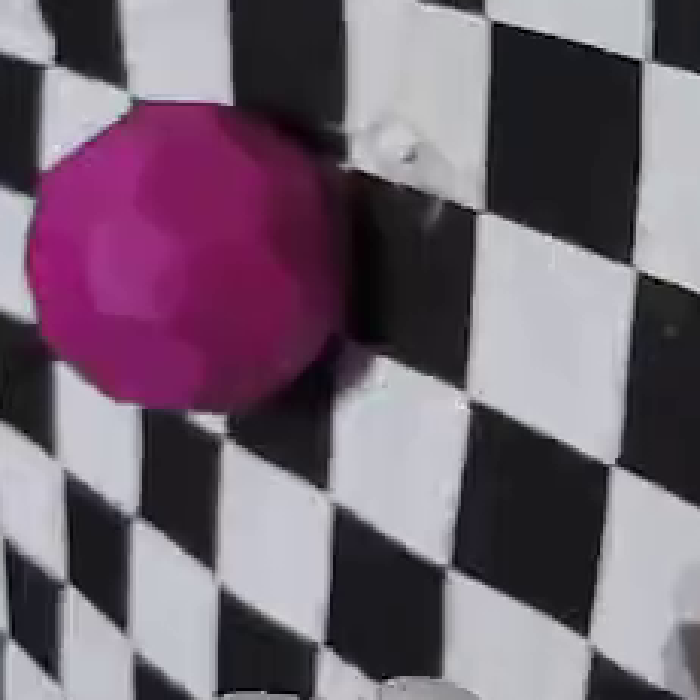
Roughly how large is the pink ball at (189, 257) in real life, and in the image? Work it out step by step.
Actual span ≈ 3.2 cm
Edge pixels: (28, 257), (340, 257)
Span in pixels = 340 - 28 = 312 px
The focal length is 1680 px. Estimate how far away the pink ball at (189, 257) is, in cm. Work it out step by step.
Depth = focal length × actual span / span in pixels = 1680 × 3.2 / 312 = 17.2 cm
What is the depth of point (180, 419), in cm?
21.7
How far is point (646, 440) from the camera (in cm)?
15.4
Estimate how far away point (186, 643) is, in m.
0.229
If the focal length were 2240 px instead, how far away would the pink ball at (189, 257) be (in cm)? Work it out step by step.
Depth = focal length × actual span / span in pixels = 2240 × 3.2 / 312 = 23.0 cm
